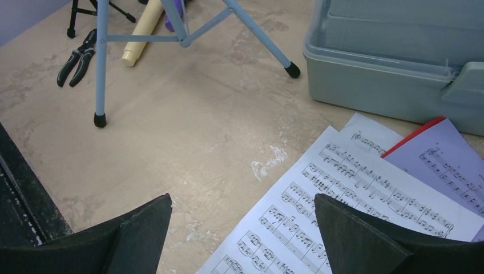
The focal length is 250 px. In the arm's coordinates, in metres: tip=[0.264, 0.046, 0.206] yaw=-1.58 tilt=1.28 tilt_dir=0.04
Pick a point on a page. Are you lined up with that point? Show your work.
Page: at (436, 157)
Spot straight below the gripper: (267, 246)
Offset right in the picture ≈ 0.231 m
Offset up in the picture ≈ 0.101 m
Picture right, in the arm's axes = (cos(yaw), sin(yaw)) = (cos(-1.58), sin(-1.58)) = (-0.009, -1.000)
Picture up, in the arm's axes = (-sin(yaw), cos(yaw)) = (1.000, -0.009)
Move = offset right × picture right + offset up × picture up = 0.231 × (-0.009, -1.000) + 0.101 × (1.000, -0.009) = (0.099, -0.232) m
Goal = tip + move = (0.264, 0.046) + (0.099, -0.232) = (0.363, -0.186) m
Distance to move = √(0.099² + (-0.232)²) = 0.252 m
Lined up (within 0.02 m)? 0.252 ≥ 0.02, so no
